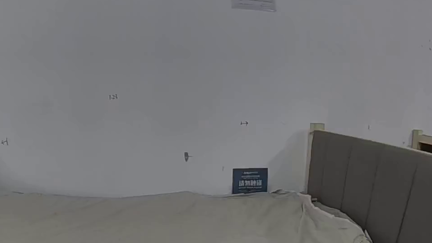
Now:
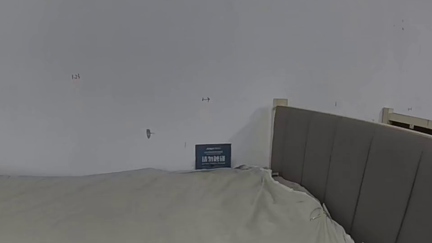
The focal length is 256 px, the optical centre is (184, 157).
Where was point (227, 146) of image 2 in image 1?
[264, 170]
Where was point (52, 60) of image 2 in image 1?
[88, 79]
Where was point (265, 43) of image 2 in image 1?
[301, 67]
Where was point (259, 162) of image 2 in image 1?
[296, 187]
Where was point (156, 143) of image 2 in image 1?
[194, 167]
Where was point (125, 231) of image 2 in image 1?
out of view
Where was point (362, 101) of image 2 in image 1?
[393, 124]
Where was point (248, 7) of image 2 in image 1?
[285, 31]
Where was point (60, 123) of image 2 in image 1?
[95, 144]
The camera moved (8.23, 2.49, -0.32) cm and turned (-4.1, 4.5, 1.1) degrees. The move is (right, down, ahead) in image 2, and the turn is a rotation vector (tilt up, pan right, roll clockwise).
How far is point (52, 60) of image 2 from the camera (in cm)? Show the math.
Match in image 1: (88, 79)
Lens distortion: too large to triangulate
Estimated depth ~ 106.5 cm
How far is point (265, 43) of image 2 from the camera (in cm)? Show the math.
Match in image 1: (301, 67)
Lens distortion: too large to triangulate
Estimated depth ~ 114.0 cm
